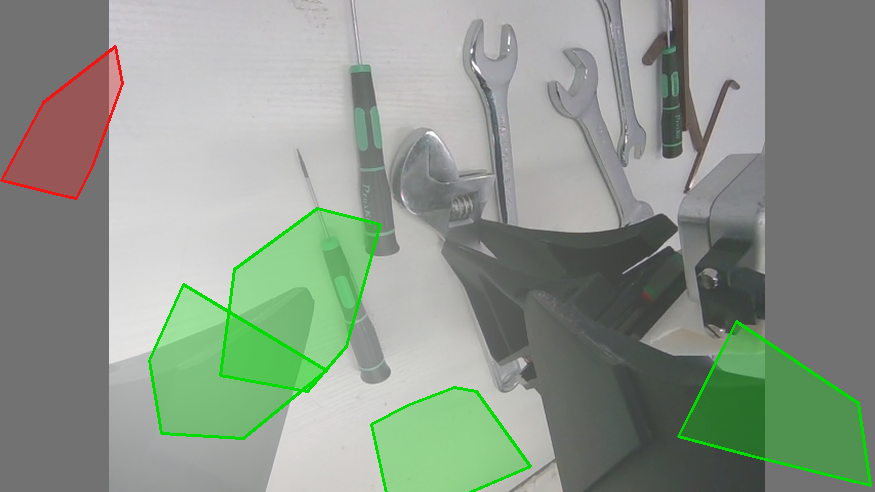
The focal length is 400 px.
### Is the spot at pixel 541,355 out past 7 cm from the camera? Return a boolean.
true

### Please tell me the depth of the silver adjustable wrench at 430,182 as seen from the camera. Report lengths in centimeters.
approx. 22.6 cm

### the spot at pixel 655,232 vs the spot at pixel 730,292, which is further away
the spot at pixel 655,232

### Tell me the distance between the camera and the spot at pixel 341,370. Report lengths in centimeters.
approx. 24.8 cm

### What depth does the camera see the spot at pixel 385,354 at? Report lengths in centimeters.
approx. 26.4 cm

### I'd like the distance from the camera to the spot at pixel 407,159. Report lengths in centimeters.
approx. 21.6 cm

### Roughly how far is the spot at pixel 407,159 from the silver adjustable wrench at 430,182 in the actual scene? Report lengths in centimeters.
approx. 1.9 cm

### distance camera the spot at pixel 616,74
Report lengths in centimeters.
approx. 30.7 cm

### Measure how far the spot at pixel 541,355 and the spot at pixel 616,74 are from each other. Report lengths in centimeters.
approx. 26.8 cm

